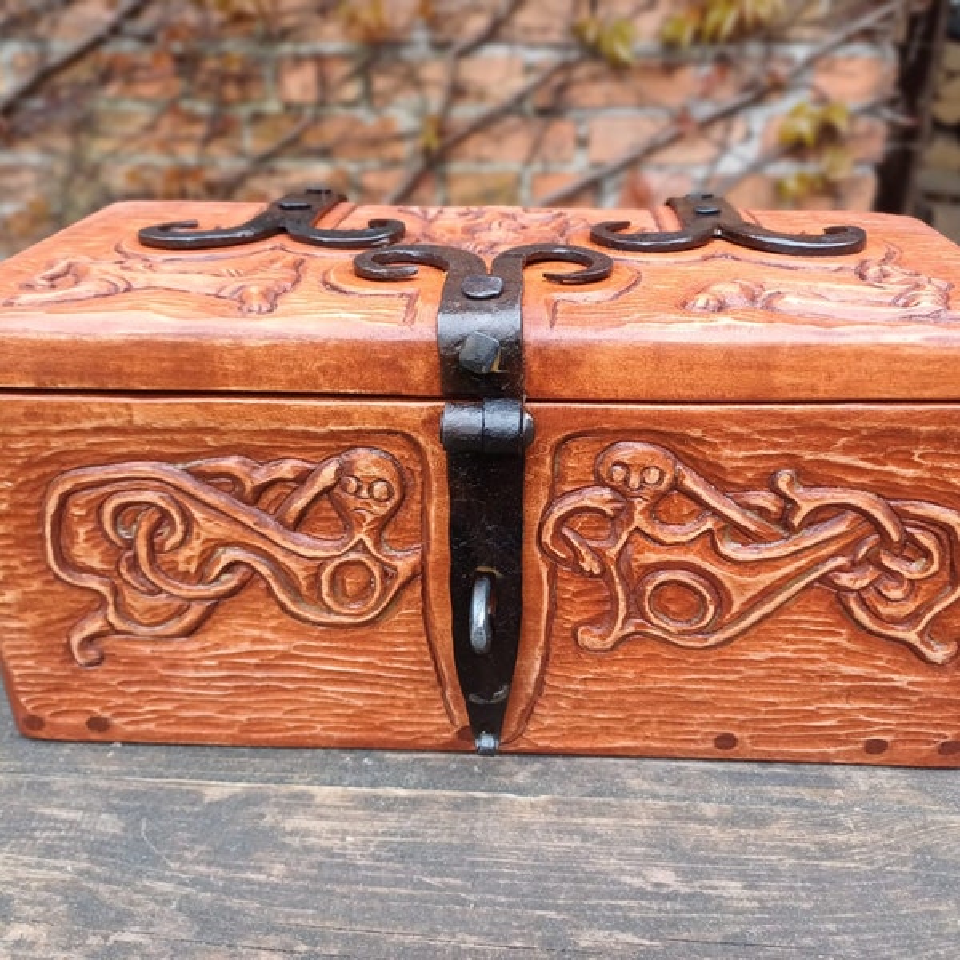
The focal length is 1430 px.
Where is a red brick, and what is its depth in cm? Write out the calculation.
Location: (520, 143)
Edges: (452, 151), (576, 136)
Apparent size = √((576 - 452)² + (151 - 136)²) = 125 px
Actual size ≈ 21.0 cm
Depth = focal length × actual size / apparent size = 1430 × 21.0 / 125 = 240.2 cm
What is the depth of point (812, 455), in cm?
129.4
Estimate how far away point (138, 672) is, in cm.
143.1
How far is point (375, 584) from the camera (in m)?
1.366
